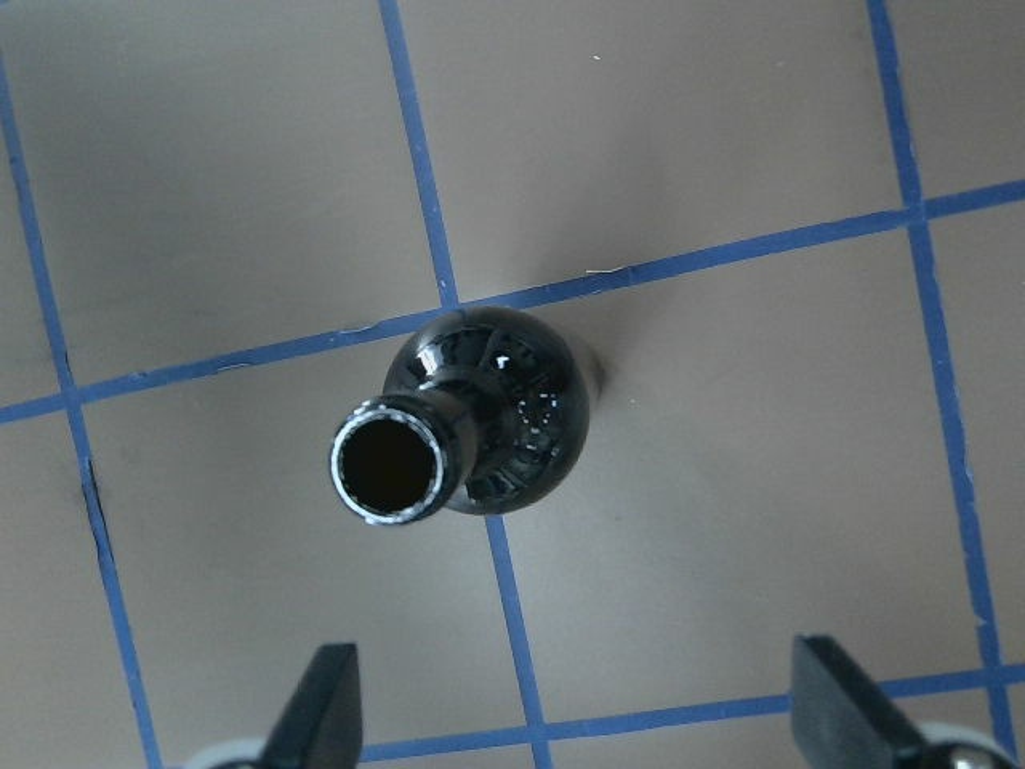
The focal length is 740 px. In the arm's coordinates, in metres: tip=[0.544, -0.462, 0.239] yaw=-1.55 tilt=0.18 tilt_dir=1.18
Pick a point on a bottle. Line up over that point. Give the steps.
Bottle: pixel (474, 428)
Where the gripper would land: (616, 483)
Gap right in the picture ≈ -0.027 m
Gap up in the picture ≈ 0.048 m
Picture right, in the arm's axes = (cos(yaw), sin(yaw)) = (cos(-1.55), sin(-1.55)) = (0.021, -1.000)
Picture up, in the arm's axes = (-sin(yaw), cos(yaw)) = (1.000, 0.021)
Move = gap right · picture right + gap up · picture up = -0.027 · (0.021, -1.000) + 0.048 · (1.000, 0.021) = (0.047, 0.028) m
Goal = tip + move = (0.544, -0.462) + (0.047, 0.028) = (0.591, -0.434) m
Distance to move = √(0.047² + 0.028²) = 0.055 m
Lined up before moving (within 0.02 m)? 0.055 ≥ 0.02, so no
